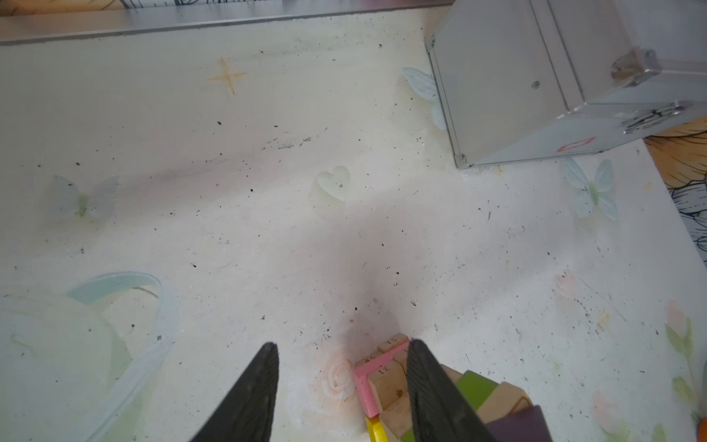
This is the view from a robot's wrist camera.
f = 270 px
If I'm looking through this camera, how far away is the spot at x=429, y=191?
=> 294 mm
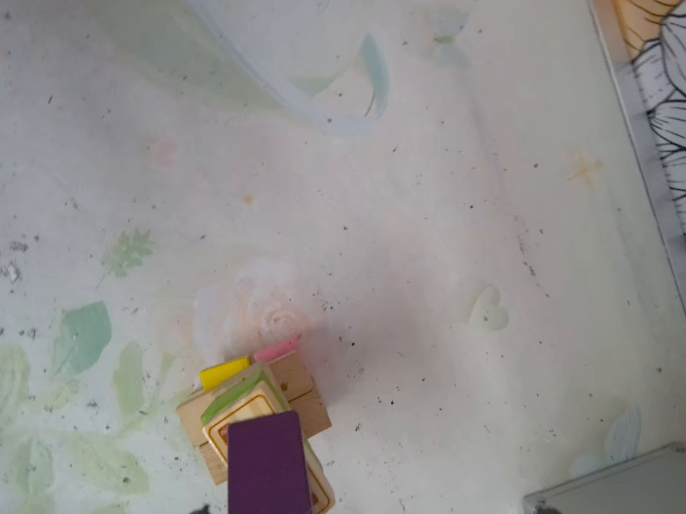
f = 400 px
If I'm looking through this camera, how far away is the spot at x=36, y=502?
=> 258 mm
